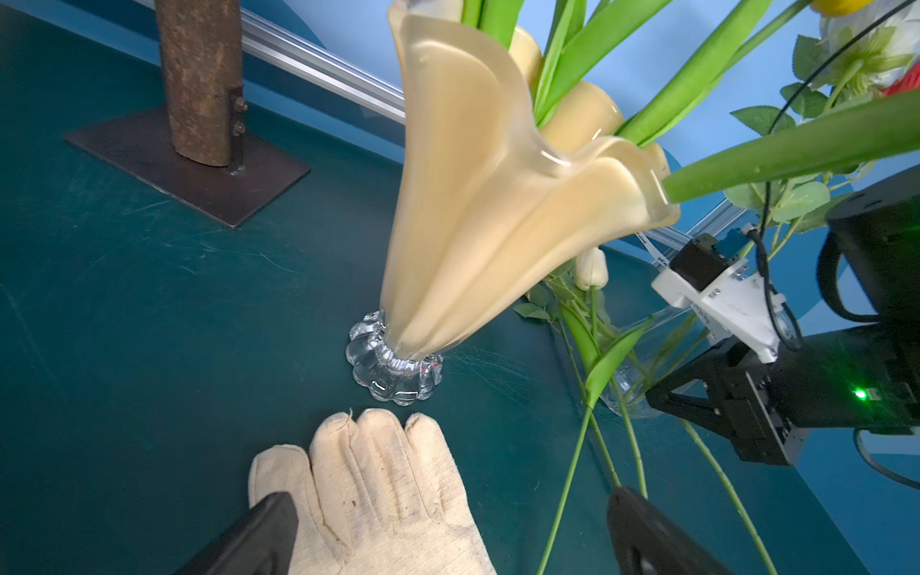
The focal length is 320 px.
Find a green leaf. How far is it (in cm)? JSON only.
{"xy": [803, 198], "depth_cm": 27.9}
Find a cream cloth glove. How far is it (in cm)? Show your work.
Position in the image: (385, 518)
Opposite edges: (248, 491), (465, 491)
Apparent size = 465 - 248 = 217 px
Physical size ~ 14.0 cm
Distance = focal length * physical size / apparent size = 320 * 14.0 / 217 = 20.6 cm
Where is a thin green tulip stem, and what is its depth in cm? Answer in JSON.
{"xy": [586, 420], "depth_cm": 34.3}
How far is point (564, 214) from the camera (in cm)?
13.5
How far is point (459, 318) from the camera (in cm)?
20.0
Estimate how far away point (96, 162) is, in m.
0.262
